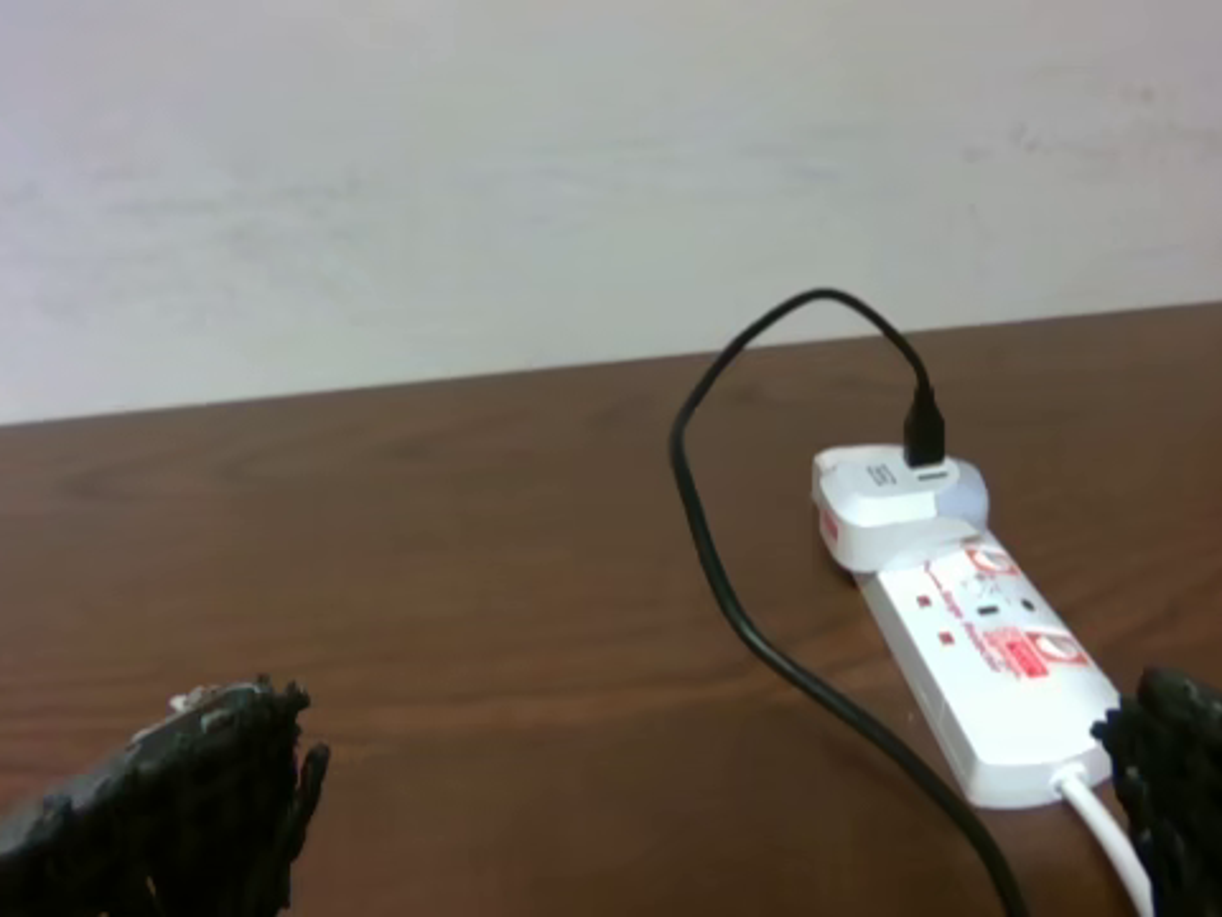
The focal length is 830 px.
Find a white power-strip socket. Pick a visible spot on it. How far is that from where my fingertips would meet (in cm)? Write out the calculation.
Where the fingertips would meet: at (685, 758), depth: about 9.5 cm
White power-strip socket: at (1014, 691), depth: about 29.4 cm
Forward = object depth - fingertip depth = 29.4 - 9.5 = 19.9 cm
Right of the fingertips: about 11.7 cm
Down from the fingertips: about 5.0 cm
Straight-line distance = sqrt(forward^2 + right^2 + down^2) = sqrt(19.9^2 + 11.7^2 + 5.0^2) = 23.6 cm
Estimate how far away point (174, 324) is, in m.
0.576
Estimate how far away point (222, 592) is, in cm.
41.5
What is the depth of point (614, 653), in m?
0.360
